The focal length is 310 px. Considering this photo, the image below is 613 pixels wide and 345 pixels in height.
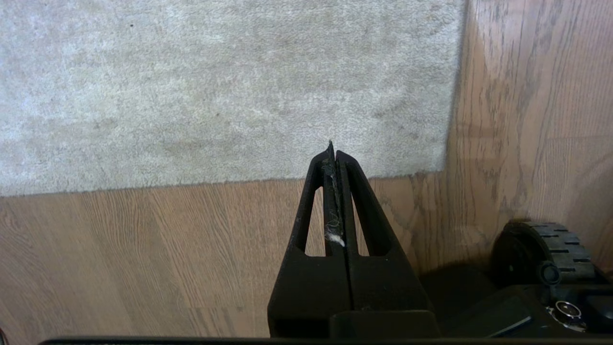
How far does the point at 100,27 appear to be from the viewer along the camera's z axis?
40.8 cm

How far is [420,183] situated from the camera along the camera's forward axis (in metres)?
0.50

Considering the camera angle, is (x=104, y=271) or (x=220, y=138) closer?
(x=220, y=138)

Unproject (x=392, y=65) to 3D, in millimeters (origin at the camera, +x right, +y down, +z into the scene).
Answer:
(116, -154, 414)

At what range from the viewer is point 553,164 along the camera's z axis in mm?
479

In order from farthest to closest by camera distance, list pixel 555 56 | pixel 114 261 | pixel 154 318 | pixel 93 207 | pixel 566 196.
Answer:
pixel 154 318 > pixel 114 261 > pixel 93 207 > pixel 566 196 > pixel 555 56

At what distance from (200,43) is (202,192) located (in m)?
0.23

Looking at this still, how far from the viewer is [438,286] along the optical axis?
53.2cm

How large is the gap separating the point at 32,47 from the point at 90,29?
9.3 centimetres

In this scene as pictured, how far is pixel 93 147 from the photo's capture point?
489 mm

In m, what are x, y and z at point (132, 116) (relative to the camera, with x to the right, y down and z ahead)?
(-0.262, -0.095, 0.460)

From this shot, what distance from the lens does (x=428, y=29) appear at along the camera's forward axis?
15.52 inches

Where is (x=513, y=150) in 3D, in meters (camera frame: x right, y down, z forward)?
(0.319, -0.045, 0.472)

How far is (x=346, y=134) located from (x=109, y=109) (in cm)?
35.6

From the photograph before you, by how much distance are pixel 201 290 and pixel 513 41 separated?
67.3 cm

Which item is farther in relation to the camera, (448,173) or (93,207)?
(93,207)

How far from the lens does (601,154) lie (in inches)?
18.47

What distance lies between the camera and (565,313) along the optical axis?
1.093 feet

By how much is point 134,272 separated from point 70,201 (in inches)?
7.07

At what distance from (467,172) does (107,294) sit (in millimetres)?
746

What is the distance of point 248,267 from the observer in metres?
0.59

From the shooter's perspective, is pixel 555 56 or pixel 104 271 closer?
pixel 555 56

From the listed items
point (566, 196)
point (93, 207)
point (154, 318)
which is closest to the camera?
point (566, 196)
